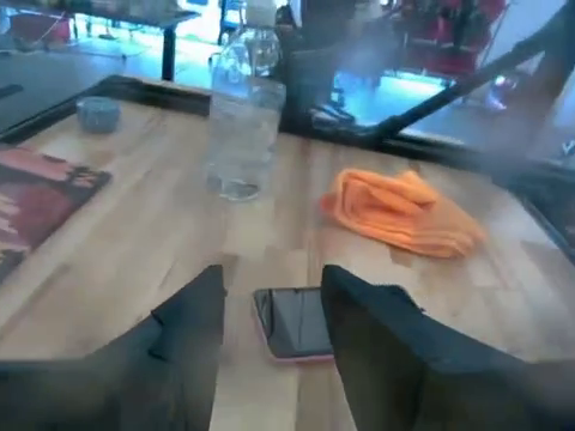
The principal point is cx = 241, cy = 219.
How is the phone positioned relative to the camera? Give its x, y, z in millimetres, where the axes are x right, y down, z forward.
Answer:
40, 75, 332
